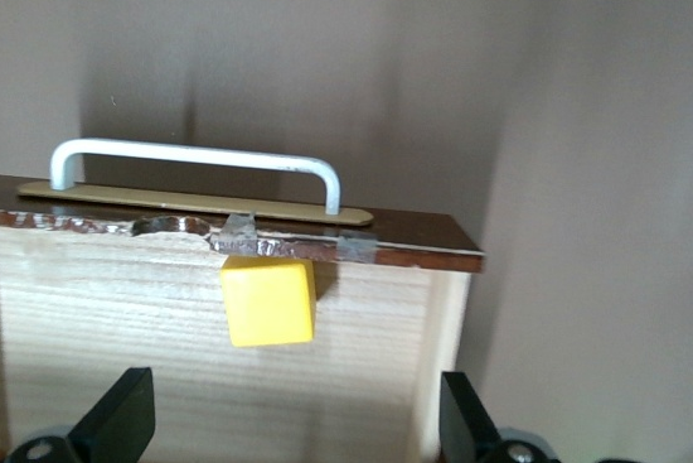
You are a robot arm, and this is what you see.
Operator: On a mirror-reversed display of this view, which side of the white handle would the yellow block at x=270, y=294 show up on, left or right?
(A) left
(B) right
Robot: (A)
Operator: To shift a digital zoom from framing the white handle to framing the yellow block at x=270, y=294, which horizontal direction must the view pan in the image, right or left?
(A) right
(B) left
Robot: (A)
